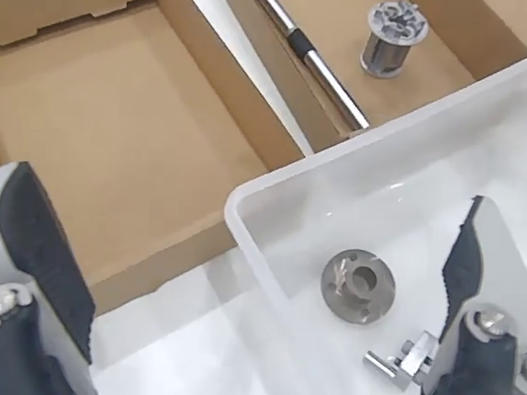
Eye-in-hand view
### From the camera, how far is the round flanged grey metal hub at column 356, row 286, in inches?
13.0in

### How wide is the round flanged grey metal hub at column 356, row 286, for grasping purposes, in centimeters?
5.5cm

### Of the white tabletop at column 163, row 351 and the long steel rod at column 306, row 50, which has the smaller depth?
The white tabletop

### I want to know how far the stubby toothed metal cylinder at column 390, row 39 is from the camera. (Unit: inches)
15.4in

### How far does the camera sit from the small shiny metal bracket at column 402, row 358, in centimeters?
30.5cm

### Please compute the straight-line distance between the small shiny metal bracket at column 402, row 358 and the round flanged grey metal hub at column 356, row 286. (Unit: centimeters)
5.8cm

